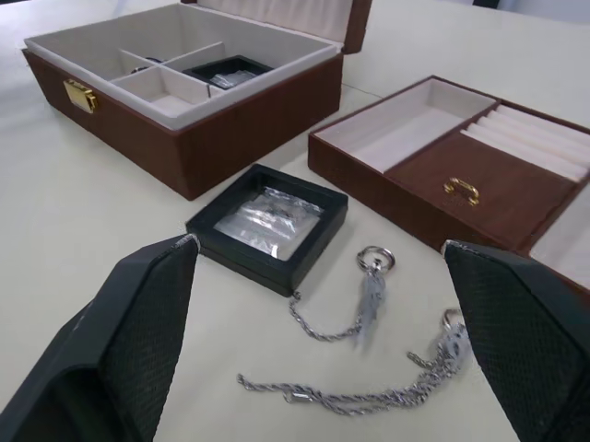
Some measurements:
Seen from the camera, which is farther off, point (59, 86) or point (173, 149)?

point (59, 86)

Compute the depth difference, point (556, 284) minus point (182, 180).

-16cm

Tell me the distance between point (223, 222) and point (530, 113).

25cm

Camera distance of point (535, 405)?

7cm

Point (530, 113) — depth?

27cm

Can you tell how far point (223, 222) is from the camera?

21cm

